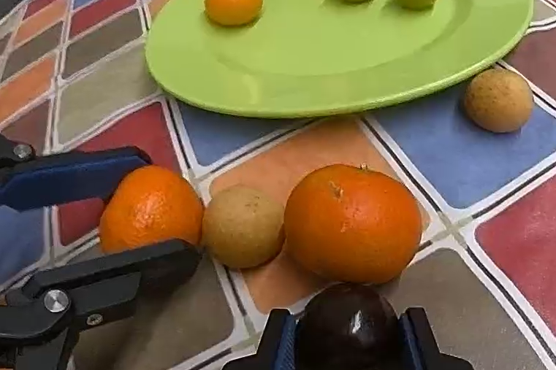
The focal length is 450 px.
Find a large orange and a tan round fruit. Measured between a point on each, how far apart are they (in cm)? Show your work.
Large orange: pixel (349, 222), depth: about 12.0 cm
Tan round fruit: pixel (240, 222), depth: about 14.0 cm
Gap across the image: about 3.5 cm
Depth gap = 14.0 - 12.0 = 2.0 cm
Straight-line distance = sqrt(gap across the image^2 + depth gap^2) = sqrt(3.5^2 + 2.0^2) = 4.0 cm
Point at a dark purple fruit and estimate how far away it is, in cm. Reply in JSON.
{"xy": [345, 334], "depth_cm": 11.0}
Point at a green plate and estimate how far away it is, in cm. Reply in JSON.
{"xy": [317, 54], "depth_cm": 22.0}
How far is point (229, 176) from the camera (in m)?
0.182
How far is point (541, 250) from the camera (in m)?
0.143
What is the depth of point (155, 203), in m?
0.135
